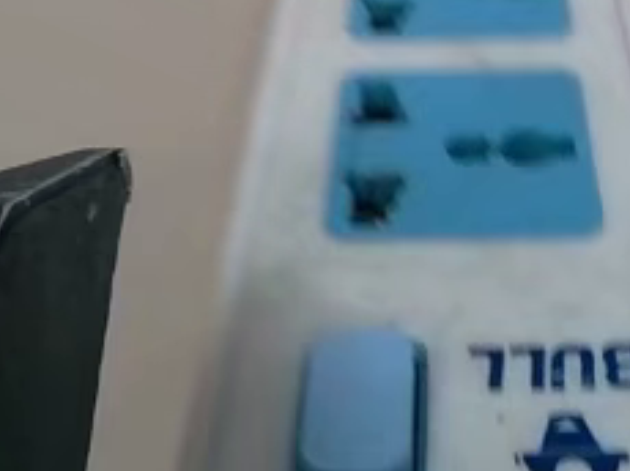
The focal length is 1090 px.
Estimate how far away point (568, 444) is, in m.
0.110
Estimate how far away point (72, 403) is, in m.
0.085
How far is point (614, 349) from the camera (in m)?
0.119
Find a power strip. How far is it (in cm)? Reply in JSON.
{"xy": [472, 434], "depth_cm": 11.1}
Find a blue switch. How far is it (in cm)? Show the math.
Pixel: (362, 401)
Edge pixels: (299, 416), (423, 416)
Size in the image = 423 - 299 = 124 px
Real size ≈ 1.3 cm
Distance from the camera = focal length * real size / size in the image = 1090 * 1.3 / 124 = 11.4 cm
